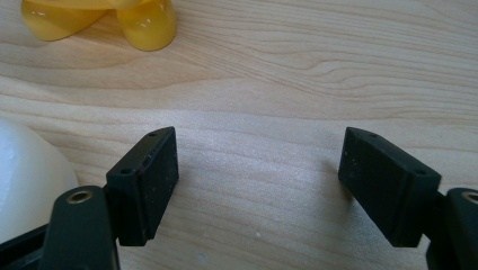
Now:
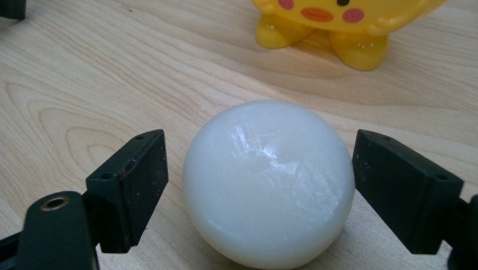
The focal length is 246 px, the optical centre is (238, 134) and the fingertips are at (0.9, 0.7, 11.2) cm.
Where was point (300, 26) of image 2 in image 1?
[72, 10]
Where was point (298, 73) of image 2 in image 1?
[77, 66]
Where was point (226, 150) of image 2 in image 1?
out of view
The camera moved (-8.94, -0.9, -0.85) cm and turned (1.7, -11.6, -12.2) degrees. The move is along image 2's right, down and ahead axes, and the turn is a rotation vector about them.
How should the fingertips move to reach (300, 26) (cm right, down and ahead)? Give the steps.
Same point in image 1: (72, 10)
Lens distortion: small
With the camera's turn undone = (72, 10) rotated by (-1.7, 11.6, 12.2) degrees = (163, 6)
Disparity in x = 163 − 300 = -137 px
Pixels from centre = 163 − 238 = -75 px
Depth = (focal length × move right − pixels from centre × move ahead) ÷ disparity = (246 × (-8.94) − (-75) × (-0.85)) ÷ (-137) = (-2199.24 − 63.75) ÷ (-137) = -2262.99 ÷ (-137) = 16.5 cm
Right of the camera = (x − centre x) × depth ÷ focal length = (300 − 238) × 16.5 ÷ 246 = 4.2 cm
Down from the camera = (y − centre y) × depth ÷ focal length = (26 − 134) × 16.5 ÷ 246 = -7.2 cm
Offset = (right, down, depth) − fingertips = (4.2, -7.2, 16.5) − (0.9, 0.7, 11.2) = (3.3, -7.9, 5.3) cm
Would the fingertips close on that exact spot? no
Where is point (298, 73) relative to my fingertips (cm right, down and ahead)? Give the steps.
Same point in image 1: (77, 66)
Lens distortion: small
With the camera's turn undone = (77, 66) rotated by (-1.7, 11.6, 12.2) degrees = (156, 56)
Disparity in x = 156 − 298 = -142 px
Pixels from centre = 156 − 238 = -82 px
Depth = (focal length × move right − pixels from centre × move ahead) ÷ disparity = (246 × (-8.94) − (-82) × (-0.85)) ÷ (-142) = (-2199.24 − 69.7) ÷ (-142) = -2268.94 ÷ (-142) = 16.0 cm
Right of the camera = (x − centre x) × depth ÷ focal length = (298 − 238) × 16.0 ÷ 246 = 3.9 cm
Down from the camera = (y − centre y) × depth ÷ focal length = (73 − 134) × 16.0 ÷ 246 = -4.0 cm
Offset = (right, down, depth) − fingertips = (3.9, -4.0, 16.0) − (0.9, 0.7, 11.2) = (3.0, -4.7, 4.8) cm
Would the fingertips close on that exact spot? no
